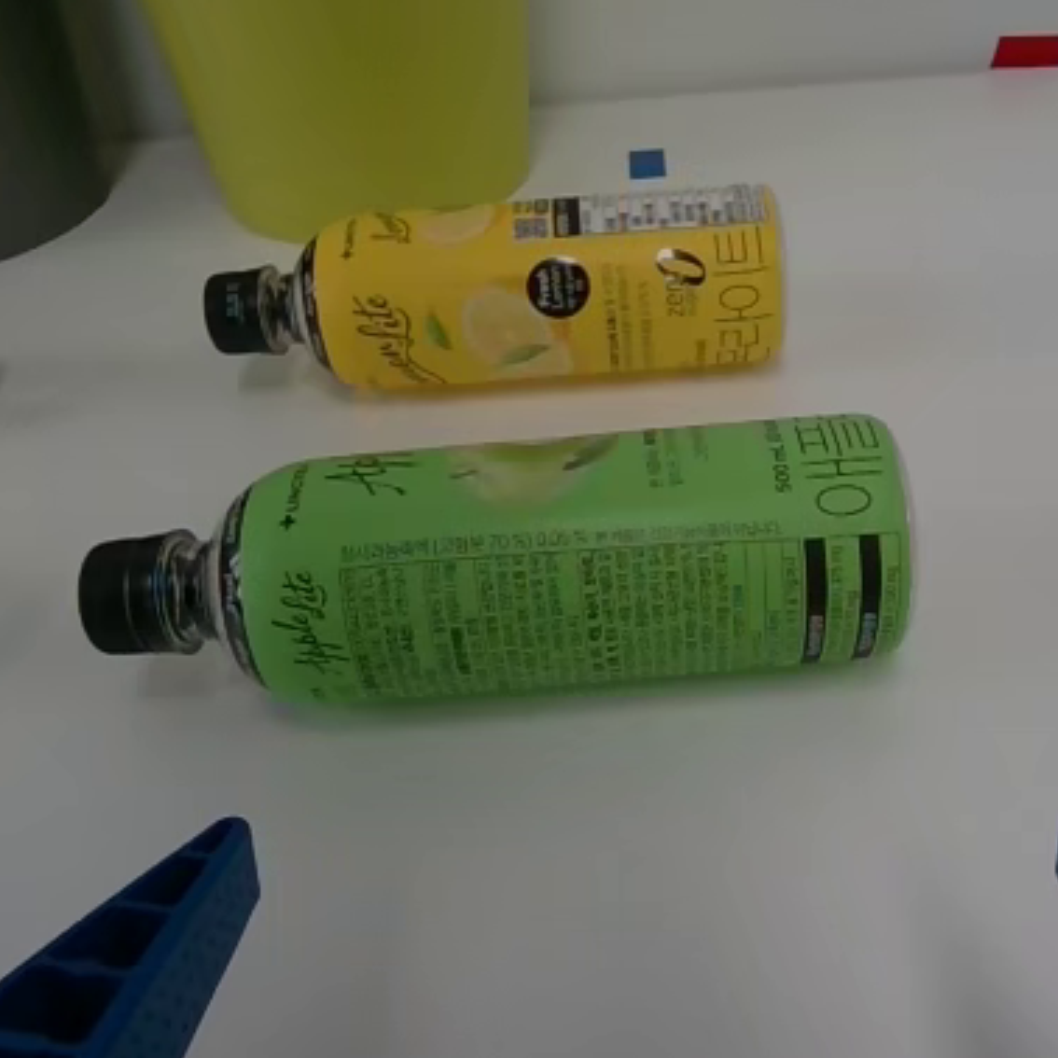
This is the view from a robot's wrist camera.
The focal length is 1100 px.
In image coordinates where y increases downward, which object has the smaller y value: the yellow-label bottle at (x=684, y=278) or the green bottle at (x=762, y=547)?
the yellow-label bottle
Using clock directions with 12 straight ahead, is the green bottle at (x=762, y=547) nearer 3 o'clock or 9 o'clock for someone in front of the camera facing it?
9 o'clock
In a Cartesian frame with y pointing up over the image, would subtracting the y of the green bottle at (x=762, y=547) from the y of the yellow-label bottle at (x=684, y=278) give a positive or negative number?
positive
